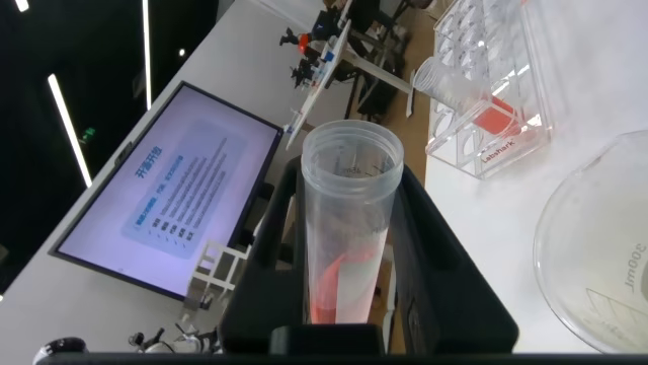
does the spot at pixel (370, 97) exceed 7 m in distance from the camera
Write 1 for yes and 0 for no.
0
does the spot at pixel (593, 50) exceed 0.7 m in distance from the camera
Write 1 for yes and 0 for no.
0
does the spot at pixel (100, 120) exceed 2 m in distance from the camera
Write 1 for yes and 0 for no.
1
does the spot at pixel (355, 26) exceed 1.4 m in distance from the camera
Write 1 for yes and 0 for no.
1
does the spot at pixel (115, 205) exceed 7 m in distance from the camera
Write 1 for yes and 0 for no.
0
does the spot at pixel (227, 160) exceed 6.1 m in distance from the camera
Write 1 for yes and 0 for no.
0
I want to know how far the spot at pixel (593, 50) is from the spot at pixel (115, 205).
around 3.1 m
